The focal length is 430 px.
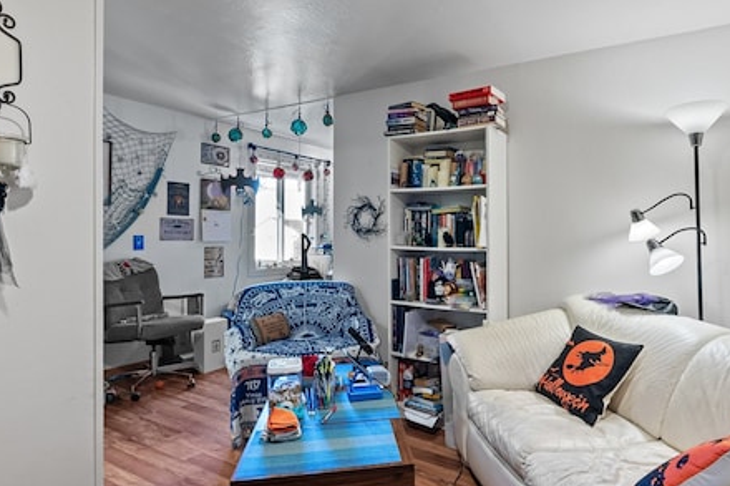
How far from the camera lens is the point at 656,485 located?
1083mm

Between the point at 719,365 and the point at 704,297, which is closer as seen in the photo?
the point at 719,365

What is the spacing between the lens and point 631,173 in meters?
2.22

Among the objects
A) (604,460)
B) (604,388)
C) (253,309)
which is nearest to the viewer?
(604,460)

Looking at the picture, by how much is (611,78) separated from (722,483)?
214cm

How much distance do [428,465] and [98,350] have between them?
160cm

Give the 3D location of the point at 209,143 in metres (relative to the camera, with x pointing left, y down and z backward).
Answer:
(1.48, -0.99, -4.47)

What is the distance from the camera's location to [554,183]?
250 cm

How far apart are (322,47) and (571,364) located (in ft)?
7.27

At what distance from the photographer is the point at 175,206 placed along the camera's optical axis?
424 cm

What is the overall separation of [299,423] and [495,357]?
3.31 ft

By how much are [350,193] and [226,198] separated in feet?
5.58

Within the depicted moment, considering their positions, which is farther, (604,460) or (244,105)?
(244,105)

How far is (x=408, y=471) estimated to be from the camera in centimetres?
135

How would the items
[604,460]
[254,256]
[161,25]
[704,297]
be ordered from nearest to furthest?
[604,460] → [704,297] → [161,25] → [254,256]

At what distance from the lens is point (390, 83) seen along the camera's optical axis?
315cm

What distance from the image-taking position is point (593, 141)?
2353mm

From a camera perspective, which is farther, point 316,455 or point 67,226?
point 67,226

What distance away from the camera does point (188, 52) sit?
2803 mm

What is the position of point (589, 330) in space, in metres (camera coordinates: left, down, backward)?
(-1.17, 0.46, -2.06)

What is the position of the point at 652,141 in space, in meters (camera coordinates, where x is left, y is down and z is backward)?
(-1.62, -0.57, -2.15)

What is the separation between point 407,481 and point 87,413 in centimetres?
134

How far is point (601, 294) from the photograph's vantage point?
2251 millimetres
